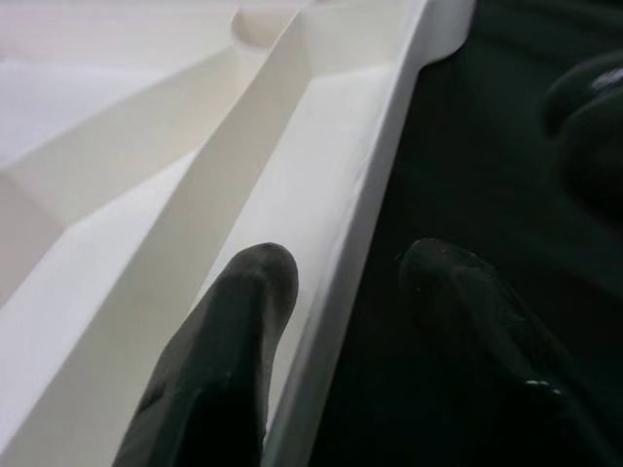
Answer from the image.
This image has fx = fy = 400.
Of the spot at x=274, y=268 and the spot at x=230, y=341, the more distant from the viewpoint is the spot at x=274, y=268.
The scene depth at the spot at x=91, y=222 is 7 inches.
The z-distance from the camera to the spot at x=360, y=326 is 4 inches.
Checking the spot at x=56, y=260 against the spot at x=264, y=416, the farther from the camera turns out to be the spot at x=56, y=260.
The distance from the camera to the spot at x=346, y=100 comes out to 7 inches.
